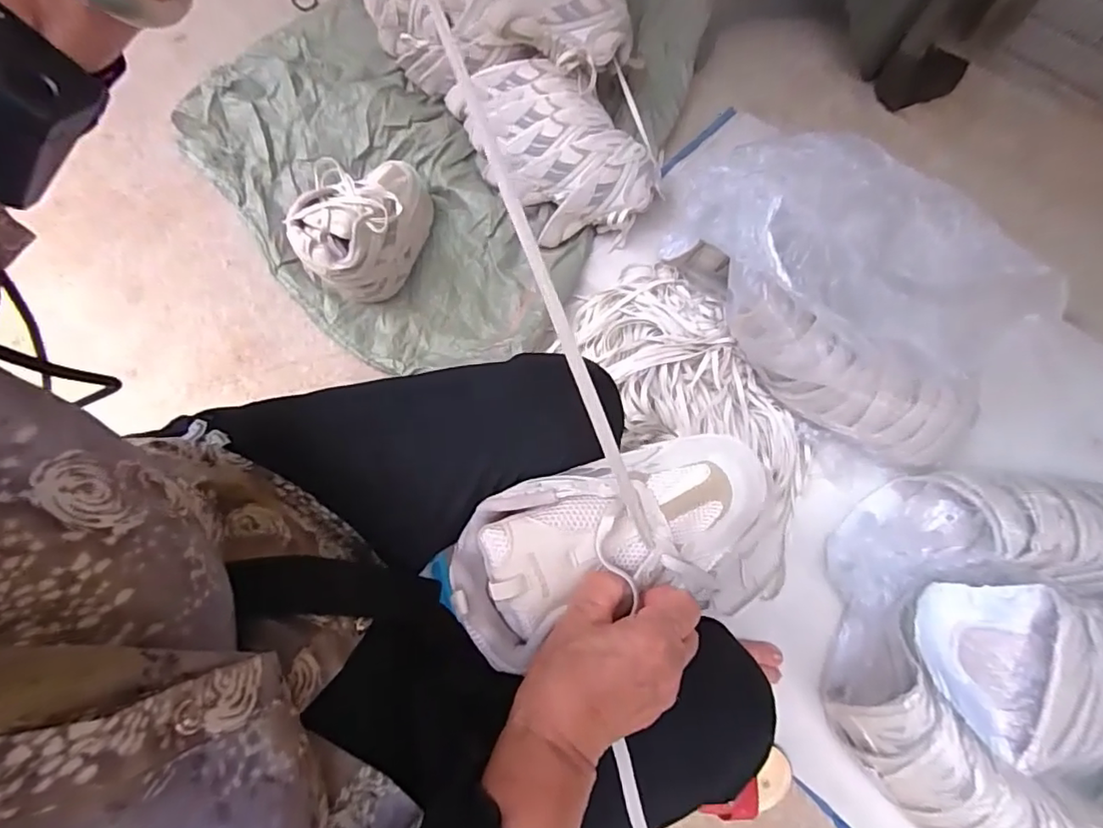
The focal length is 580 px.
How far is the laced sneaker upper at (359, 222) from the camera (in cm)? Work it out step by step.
Endpoints: (284, 224), (432, 224)
True size ≈ 21.7 cm
Size in pixels = 432 - 284 = 148 px
Distance from the camera = focal length × true size / size in pixels = 580 × 21.7 / 148 = 85.0 cm
